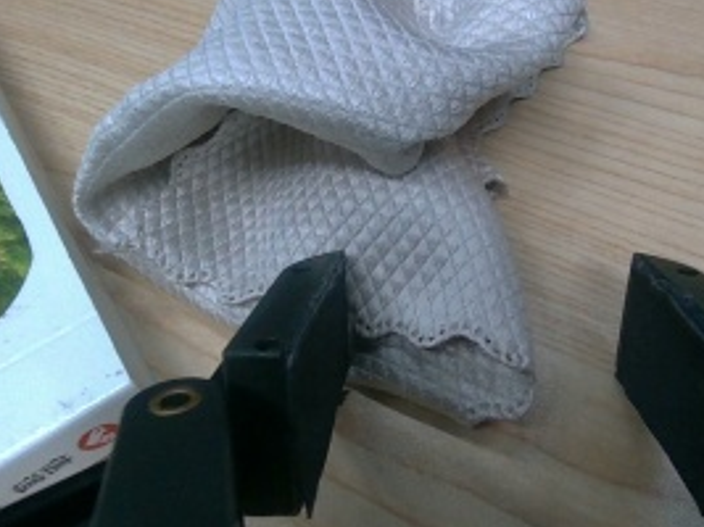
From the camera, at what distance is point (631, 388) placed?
97 millimetres

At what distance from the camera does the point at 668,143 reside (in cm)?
12.7

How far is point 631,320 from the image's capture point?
84 mm

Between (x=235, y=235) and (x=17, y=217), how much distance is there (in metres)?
0.042

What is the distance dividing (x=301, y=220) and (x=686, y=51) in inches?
4.59

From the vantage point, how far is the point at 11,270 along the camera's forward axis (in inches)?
4.40

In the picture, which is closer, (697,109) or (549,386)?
(549,386)

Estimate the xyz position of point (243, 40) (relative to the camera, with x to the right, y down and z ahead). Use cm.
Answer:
(-1.8, -3.9, 10.4)

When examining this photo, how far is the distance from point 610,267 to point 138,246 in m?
0.096

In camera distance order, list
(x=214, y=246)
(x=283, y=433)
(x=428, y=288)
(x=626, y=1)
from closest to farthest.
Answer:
1. (x=283, y=433)
2. (x=428, y=288)
3. (x=214, y=246)
4. (x=626, y=1)

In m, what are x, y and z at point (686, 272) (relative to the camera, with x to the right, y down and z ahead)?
(0.050, 0.001, 0.080)

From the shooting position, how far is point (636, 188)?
122 millimetres

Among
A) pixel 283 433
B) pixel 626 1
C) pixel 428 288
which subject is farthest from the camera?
pixel 626 1

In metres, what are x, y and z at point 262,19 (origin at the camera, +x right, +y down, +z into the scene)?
(-0.015, -0.042, 0.103)

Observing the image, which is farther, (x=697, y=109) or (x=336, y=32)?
(x=697, y=109)

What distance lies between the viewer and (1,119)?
0.137m

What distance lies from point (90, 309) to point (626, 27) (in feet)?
0.481

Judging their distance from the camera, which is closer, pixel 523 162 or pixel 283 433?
pixel 283 433

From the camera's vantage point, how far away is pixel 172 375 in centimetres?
11.3

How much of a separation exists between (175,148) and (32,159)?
38 millimetres

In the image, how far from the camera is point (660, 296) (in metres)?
0.076

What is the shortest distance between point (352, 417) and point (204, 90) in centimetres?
6.3

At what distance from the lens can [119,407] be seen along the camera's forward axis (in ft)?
0.322
